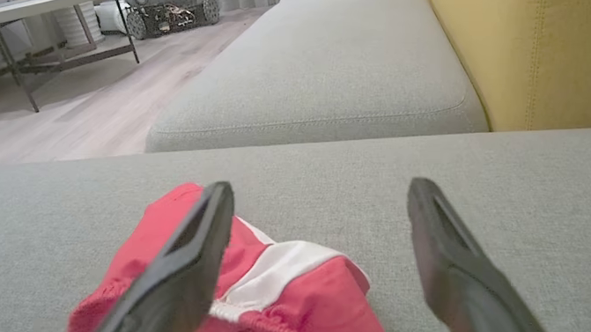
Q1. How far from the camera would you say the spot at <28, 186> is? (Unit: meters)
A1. 0.526 m or so.

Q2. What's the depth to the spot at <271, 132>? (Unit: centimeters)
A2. Somewhere near 66.5 cm.

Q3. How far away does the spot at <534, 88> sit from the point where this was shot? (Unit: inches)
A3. The camera is 21.1 in from the spot at <534, 88>.

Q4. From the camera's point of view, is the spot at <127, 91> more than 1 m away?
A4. Yes

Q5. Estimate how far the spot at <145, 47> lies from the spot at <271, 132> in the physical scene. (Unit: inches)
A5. About 105.7 in apart.

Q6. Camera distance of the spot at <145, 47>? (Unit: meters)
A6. 3.033 m, roughly.

